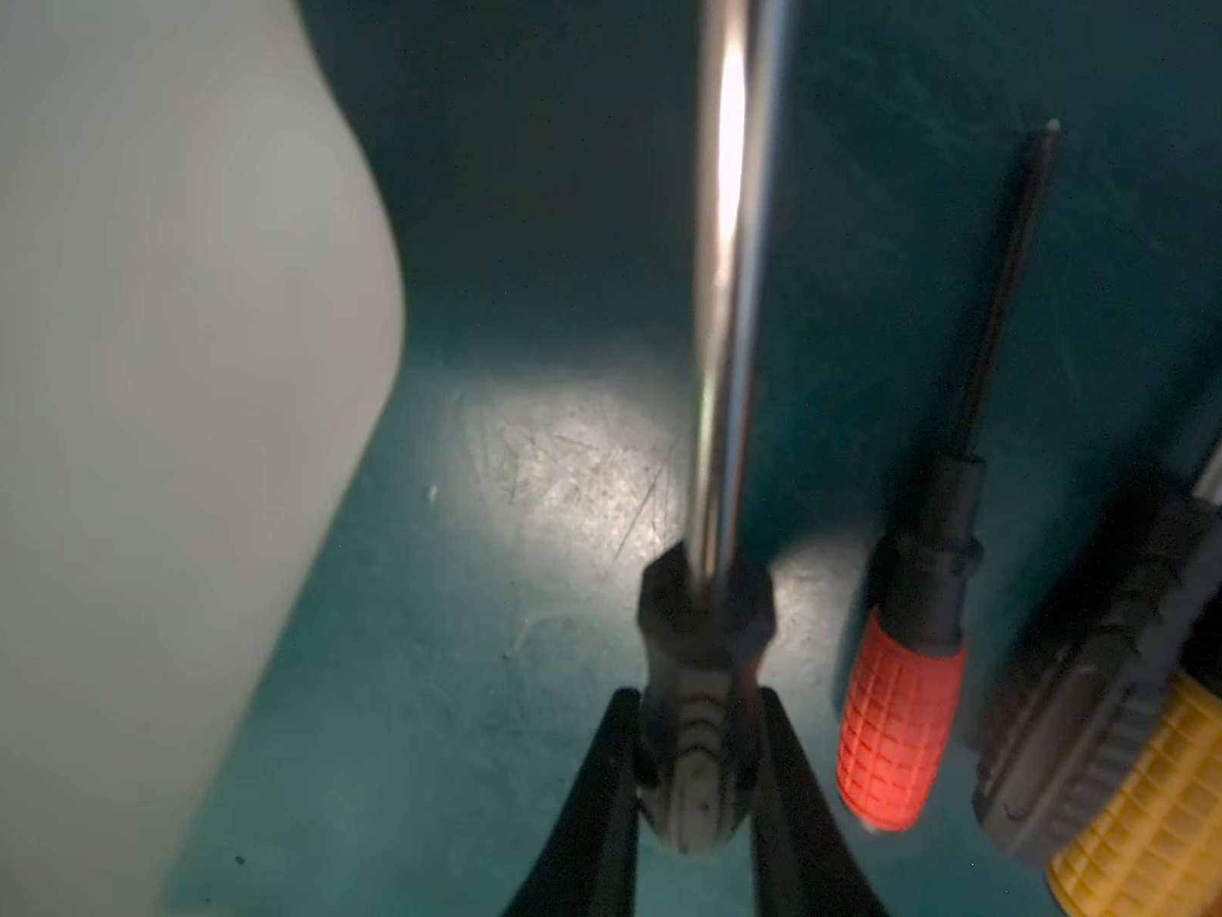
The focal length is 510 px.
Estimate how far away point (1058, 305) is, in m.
0.09
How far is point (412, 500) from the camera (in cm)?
12.3
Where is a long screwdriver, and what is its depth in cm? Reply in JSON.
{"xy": [1080, 701], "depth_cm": 9.2}
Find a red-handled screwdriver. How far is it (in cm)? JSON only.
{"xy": [901, 701], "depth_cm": 9.7}
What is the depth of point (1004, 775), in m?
0.10
